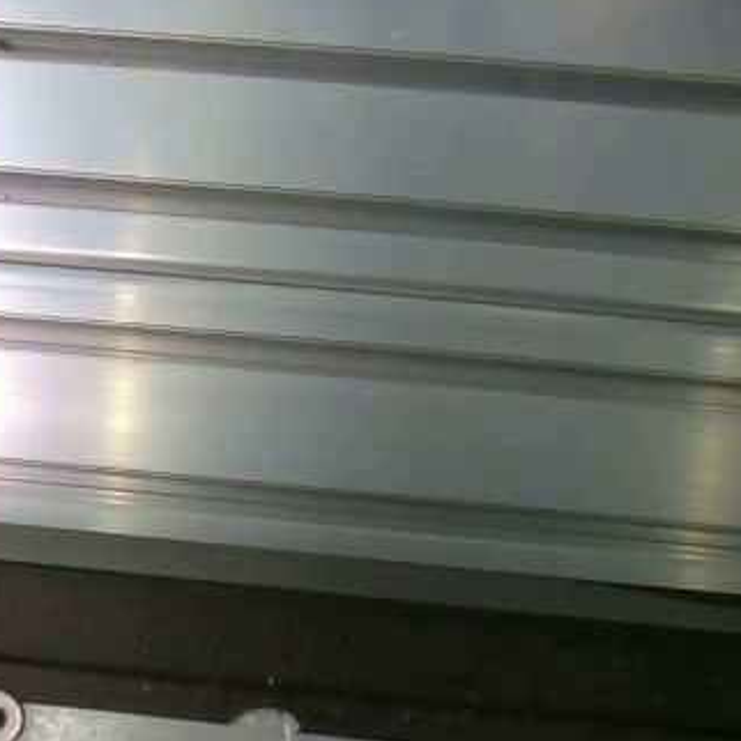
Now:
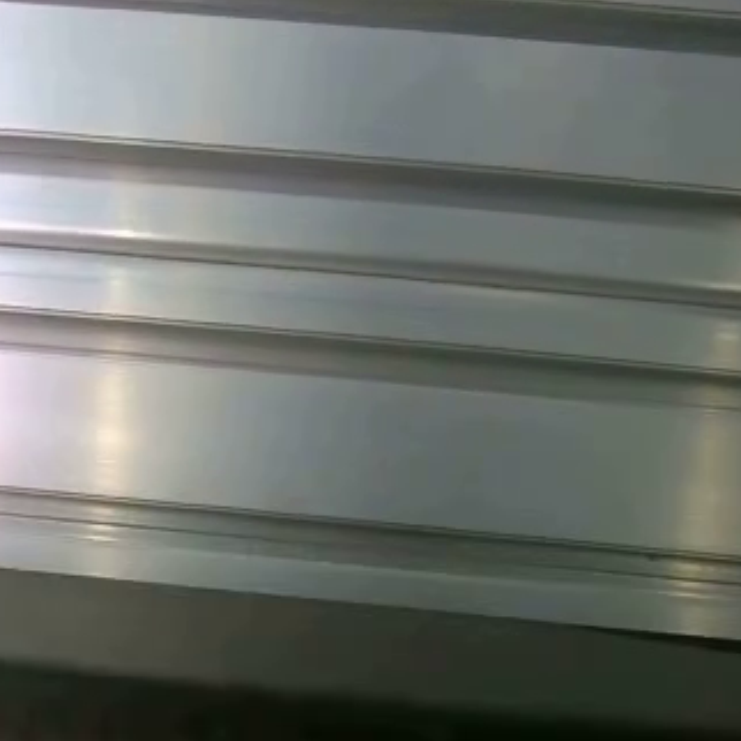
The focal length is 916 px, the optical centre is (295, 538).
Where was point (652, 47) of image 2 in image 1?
[656, 109]
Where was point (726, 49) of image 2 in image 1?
[716, 111]
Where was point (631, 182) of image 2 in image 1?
[637, 222]
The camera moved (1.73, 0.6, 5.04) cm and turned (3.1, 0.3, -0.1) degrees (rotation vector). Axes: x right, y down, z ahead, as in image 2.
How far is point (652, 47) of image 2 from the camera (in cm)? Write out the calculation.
Match in image 1: (656, 109)
Lens distortion: too large to triangulate
Depth by eye ≈ 19.4 cm
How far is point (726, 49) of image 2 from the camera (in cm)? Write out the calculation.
Match in image 1: (716, 111)
Lens distortion: too large to triangulate
Depth by eye ≈ 19.4 cm
